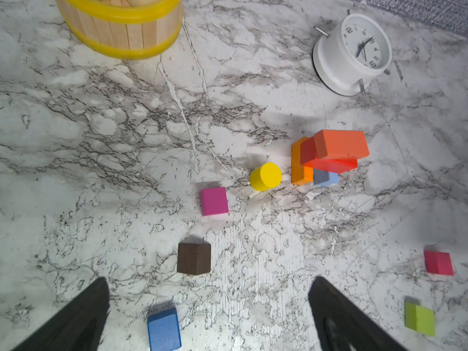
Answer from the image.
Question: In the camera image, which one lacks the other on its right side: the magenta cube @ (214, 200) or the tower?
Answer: the tower

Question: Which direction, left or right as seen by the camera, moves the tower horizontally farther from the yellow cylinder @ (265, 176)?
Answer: right

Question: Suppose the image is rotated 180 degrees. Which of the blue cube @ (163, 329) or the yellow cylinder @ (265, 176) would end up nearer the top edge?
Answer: the blue cube

